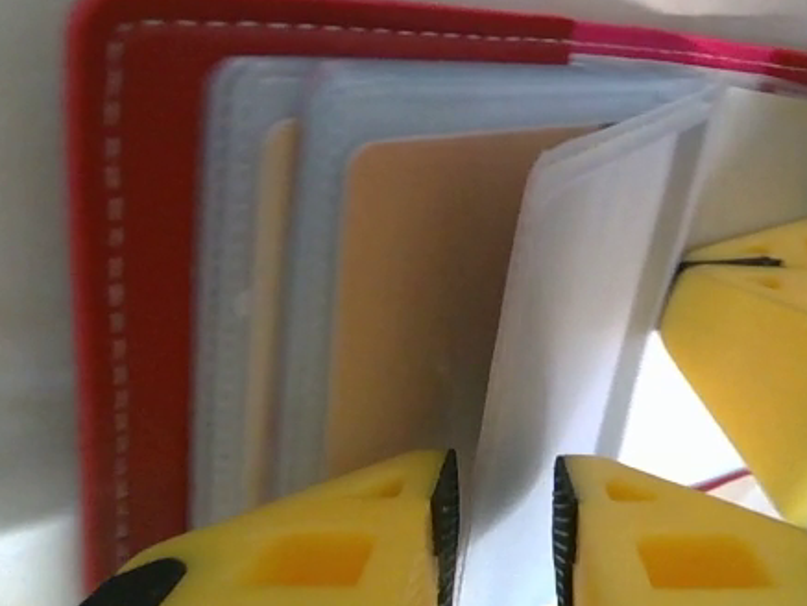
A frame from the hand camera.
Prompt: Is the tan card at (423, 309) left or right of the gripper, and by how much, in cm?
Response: That's 1 cm left.

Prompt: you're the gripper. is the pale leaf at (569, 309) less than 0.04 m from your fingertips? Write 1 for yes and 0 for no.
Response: 1

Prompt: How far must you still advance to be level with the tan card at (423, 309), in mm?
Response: Something like 5 mm.

